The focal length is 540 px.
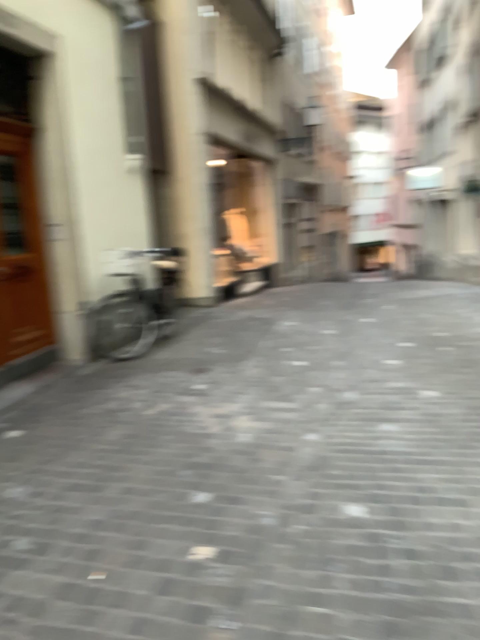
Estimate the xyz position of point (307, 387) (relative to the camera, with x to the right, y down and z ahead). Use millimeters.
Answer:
(541, 565, 4391)

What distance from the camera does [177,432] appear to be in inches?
140

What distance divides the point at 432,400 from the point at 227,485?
1834mm

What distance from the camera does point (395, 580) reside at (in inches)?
81.3

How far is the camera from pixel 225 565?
87.0 inches

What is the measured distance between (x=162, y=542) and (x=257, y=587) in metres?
0.50

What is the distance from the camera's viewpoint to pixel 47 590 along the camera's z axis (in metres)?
2.09

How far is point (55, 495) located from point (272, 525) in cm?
115

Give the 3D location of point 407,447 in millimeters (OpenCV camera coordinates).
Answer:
(975, 757, 3158)

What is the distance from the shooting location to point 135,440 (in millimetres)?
3455

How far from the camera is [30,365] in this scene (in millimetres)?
4977

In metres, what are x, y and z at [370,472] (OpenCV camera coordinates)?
(0.69, 0.83, 2.89)

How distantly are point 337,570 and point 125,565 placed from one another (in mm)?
867

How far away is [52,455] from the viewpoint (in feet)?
10.7

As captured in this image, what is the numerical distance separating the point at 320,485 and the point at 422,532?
0.60 m

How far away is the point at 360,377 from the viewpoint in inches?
179

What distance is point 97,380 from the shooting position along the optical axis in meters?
4.77
